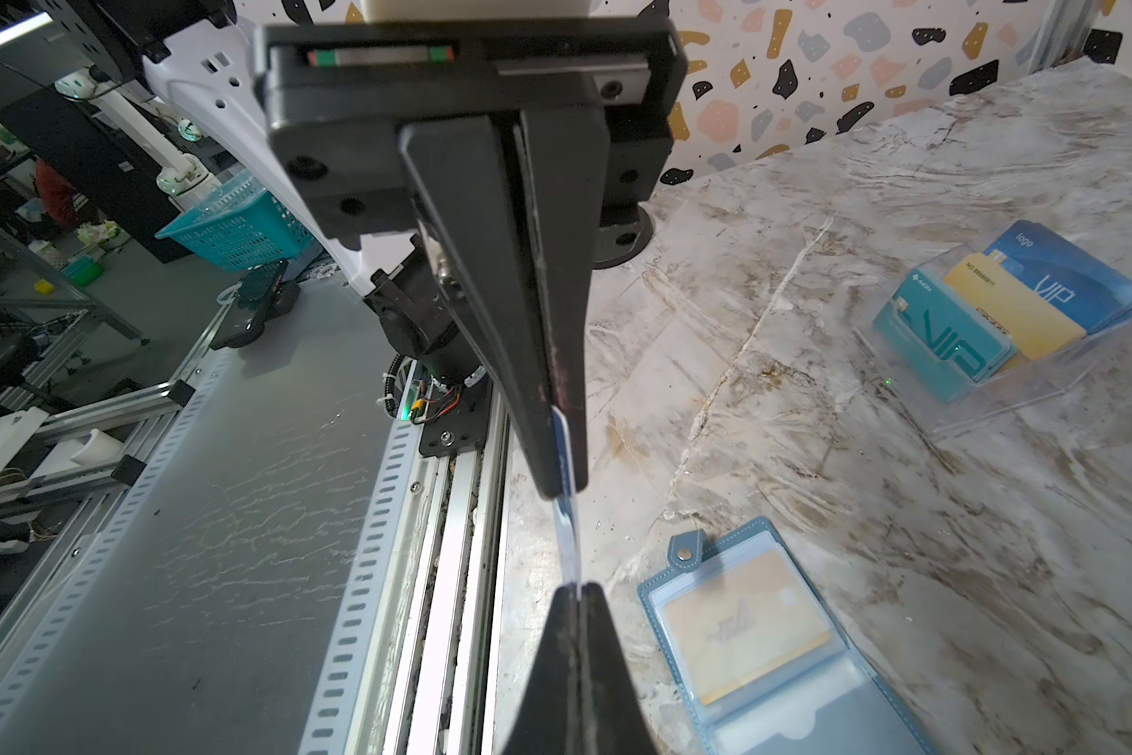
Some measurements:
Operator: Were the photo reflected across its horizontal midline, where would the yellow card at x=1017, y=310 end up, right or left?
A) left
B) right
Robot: B
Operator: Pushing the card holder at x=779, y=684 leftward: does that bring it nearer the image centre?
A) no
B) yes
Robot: B
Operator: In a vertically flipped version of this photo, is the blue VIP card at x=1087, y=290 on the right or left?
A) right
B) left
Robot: A
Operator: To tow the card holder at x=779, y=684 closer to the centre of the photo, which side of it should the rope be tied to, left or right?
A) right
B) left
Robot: B
